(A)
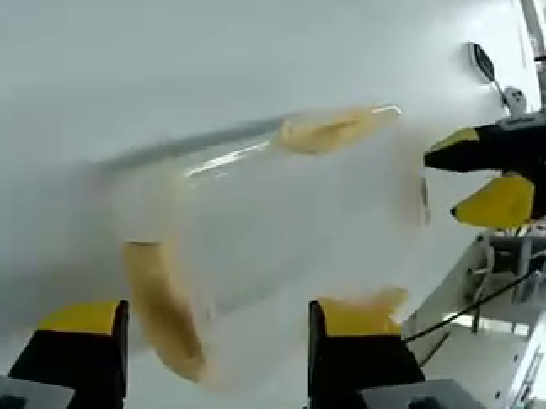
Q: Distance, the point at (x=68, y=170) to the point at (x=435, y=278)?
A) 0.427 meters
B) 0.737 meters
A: A
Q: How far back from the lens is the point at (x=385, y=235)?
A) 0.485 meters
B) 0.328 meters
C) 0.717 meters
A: B
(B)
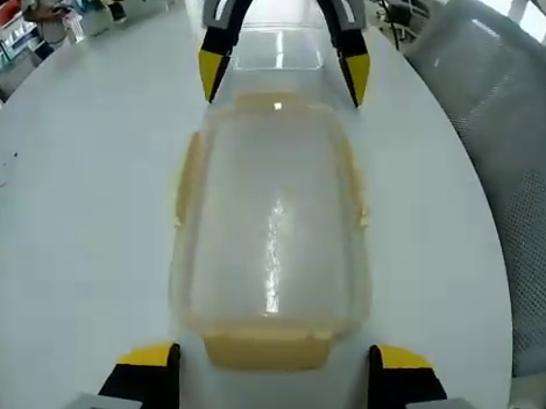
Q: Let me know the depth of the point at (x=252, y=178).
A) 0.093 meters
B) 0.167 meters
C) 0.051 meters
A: B
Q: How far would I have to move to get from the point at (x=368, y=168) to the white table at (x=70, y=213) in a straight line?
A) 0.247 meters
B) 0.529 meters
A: A
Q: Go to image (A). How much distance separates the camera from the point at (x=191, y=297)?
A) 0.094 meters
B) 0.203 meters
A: B
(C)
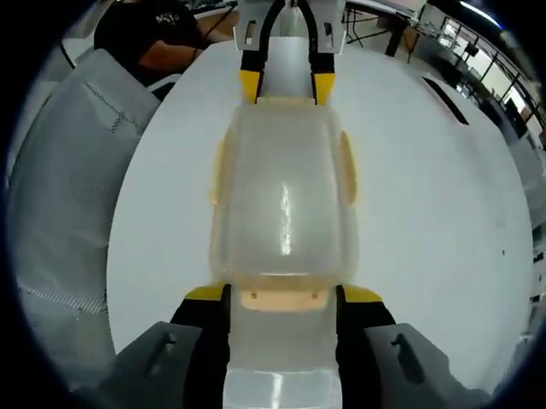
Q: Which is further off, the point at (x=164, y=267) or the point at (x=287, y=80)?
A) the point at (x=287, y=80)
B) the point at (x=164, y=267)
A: A
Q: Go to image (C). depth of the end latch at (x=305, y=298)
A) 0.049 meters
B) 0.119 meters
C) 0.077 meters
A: B
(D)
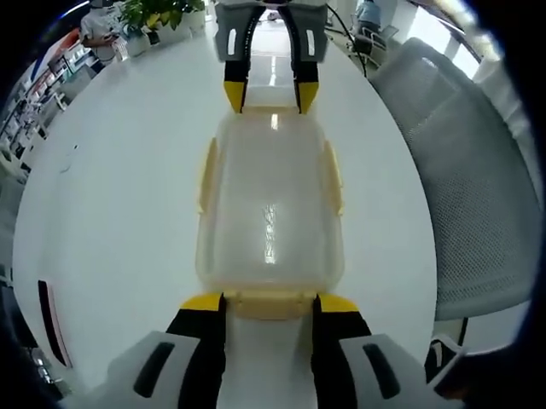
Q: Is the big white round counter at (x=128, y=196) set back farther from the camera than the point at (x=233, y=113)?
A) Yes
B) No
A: B
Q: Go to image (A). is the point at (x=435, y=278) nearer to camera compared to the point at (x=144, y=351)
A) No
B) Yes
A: A
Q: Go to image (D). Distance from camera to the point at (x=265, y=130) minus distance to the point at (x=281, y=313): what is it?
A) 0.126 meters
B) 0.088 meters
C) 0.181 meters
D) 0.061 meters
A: D
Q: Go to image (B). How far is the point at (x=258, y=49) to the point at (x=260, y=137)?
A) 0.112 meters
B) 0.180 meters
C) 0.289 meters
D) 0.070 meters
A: B
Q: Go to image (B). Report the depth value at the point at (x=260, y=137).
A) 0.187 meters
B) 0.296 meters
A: A
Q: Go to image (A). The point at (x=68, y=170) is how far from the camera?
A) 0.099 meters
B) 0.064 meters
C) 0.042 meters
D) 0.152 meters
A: D
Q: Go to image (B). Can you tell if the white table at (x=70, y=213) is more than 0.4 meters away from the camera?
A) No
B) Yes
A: A
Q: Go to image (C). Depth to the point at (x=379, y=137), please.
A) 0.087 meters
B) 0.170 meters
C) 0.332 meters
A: B
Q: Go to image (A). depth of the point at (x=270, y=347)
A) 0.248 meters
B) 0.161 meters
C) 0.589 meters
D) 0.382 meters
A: A
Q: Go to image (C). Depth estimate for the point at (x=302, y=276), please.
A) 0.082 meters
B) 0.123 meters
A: B
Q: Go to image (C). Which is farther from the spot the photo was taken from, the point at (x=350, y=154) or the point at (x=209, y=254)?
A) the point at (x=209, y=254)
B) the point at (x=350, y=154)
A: B
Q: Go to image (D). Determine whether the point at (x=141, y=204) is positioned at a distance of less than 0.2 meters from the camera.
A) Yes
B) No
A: A
